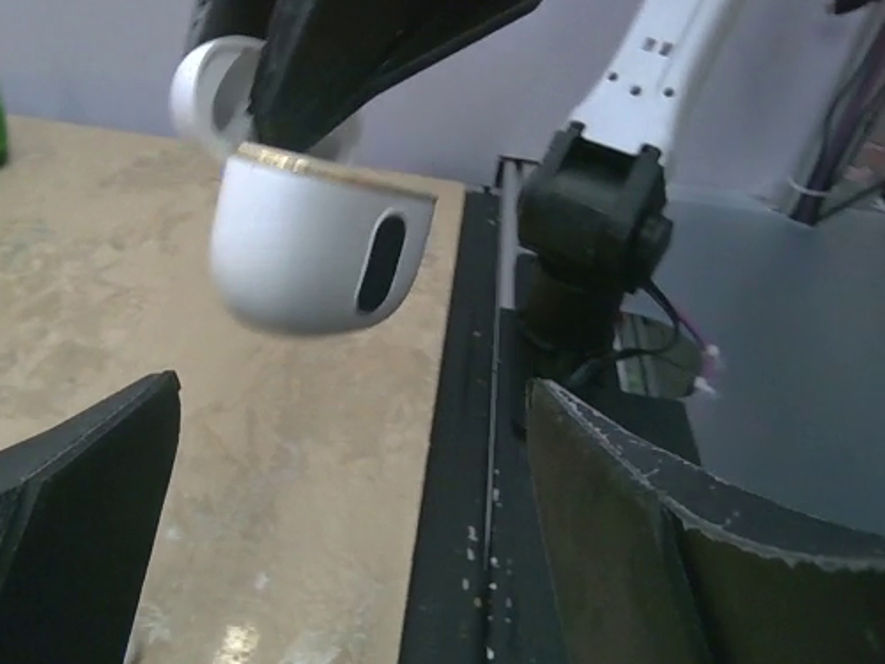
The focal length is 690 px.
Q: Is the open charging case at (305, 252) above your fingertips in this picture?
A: yes
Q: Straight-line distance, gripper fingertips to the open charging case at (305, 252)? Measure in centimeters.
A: 4.9
